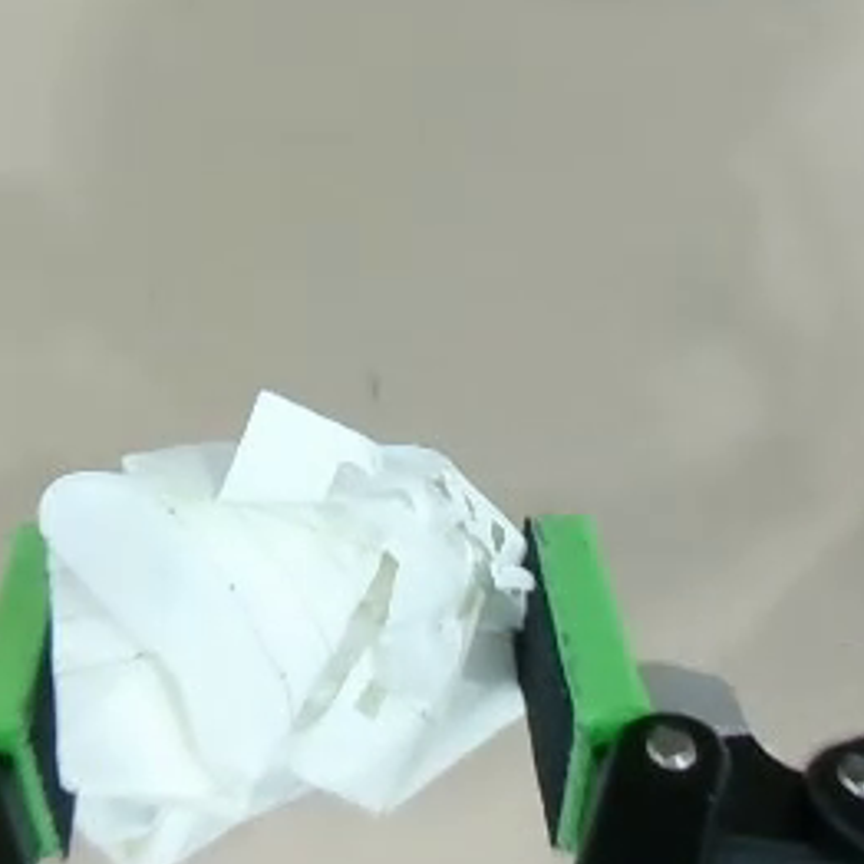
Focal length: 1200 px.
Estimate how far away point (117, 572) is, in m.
0.13
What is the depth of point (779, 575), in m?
0.24
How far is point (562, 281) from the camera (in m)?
0.21
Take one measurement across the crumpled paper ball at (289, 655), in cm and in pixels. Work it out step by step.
Real span ≈ 4.3 cm
Endpoints: (232, 447), (329, 797)
Span in the image = sqrt((329 - 232)^2 + (797 - 447)^2) = 363 px
